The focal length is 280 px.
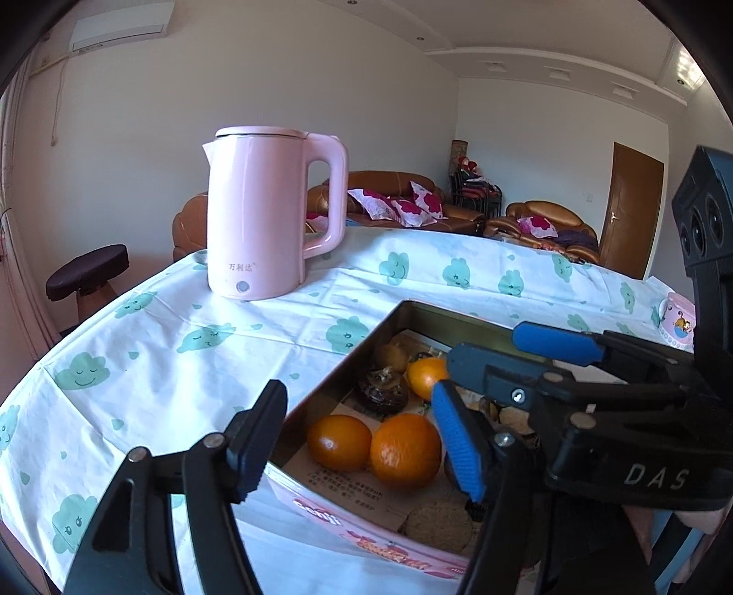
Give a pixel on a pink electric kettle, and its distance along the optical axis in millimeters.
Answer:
(260, 214), 305 millimeters

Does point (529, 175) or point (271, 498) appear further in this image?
point (529, 175)

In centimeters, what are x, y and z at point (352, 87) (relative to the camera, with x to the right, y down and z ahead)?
(-7.0, -234.5, 221.4)

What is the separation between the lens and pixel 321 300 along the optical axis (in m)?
0.347

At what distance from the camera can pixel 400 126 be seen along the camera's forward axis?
2.889 meters

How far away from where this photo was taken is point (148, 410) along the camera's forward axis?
0.172 meters

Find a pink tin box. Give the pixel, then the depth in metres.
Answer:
[347, 533], 0.105 metres

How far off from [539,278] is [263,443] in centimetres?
46.5

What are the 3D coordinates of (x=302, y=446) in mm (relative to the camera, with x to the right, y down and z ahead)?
(-37, 88, 168)

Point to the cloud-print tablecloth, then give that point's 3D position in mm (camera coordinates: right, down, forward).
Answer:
(151, 347), at (-215, 36, 232)

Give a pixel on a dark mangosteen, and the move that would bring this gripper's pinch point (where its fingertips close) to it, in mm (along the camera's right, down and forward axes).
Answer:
(382, 389), offset (17, 20, 64)

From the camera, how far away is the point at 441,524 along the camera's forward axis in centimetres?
10.2

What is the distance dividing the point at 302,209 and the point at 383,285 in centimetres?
15.3

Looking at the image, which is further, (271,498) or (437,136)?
(437,136)

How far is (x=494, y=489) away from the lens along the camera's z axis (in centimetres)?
5.8

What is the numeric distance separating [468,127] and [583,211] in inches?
88.50

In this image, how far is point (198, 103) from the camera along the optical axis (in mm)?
1370

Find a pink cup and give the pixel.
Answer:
(677,322)

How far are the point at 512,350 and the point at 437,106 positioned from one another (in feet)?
14.469

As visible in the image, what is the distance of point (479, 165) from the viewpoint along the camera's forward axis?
3.719 meters

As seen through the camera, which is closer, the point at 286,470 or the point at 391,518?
the point at 391,518

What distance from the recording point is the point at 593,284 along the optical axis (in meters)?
0.373
